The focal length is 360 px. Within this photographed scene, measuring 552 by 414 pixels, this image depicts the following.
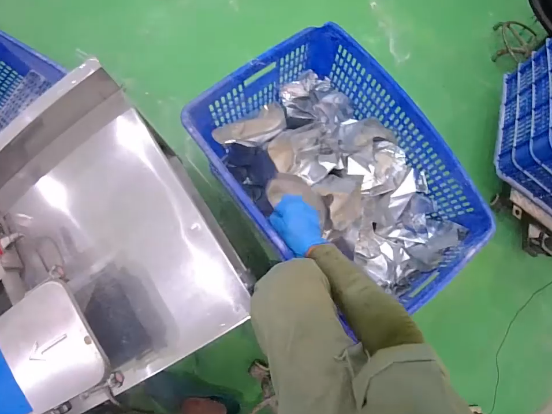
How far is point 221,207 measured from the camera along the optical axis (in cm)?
103.2

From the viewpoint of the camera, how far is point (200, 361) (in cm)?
94.7

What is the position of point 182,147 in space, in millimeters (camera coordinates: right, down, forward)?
(-280, -188, 1051)

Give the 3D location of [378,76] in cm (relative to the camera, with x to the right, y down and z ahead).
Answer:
(23.0, -29.2, 73.0)

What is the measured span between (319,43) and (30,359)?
84.4 cm

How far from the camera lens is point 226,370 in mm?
946

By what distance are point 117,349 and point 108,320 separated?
51 millimetres

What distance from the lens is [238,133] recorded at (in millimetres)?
889

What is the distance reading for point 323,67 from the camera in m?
0.872

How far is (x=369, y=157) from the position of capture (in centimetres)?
82.4

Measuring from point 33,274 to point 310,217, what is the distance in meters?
0.534

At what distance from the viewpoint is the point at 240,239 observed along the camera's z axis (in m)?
1.034

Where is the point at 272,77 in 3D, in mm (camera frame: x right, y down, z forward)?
(0, -308, 808)

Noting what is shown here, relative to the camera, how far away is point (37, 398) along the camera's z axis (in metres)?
0.360

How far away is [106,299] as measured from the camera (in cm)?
53.2
